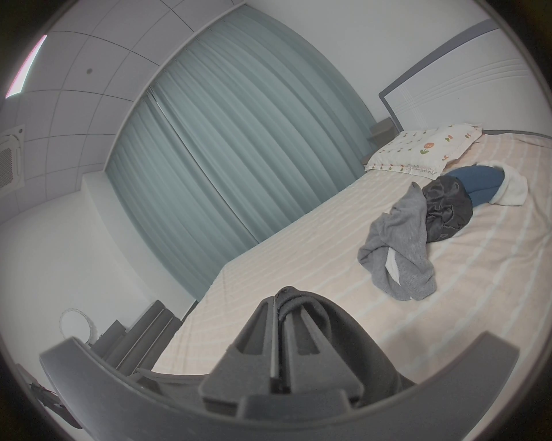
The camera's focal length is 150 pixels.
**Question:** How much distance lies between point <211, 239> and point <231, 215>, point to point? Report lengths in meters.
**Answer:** 0.42

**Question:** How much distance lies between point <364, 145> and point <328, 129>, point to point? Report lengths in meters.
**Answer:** 0.41

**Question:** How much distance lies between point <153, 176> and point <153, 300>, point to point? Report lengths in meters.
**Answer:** 1.81

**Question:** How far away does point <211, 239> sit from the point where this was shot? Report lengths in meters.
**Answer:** 1.70

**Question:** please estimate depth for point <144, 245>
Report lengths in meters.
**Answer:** 1.86

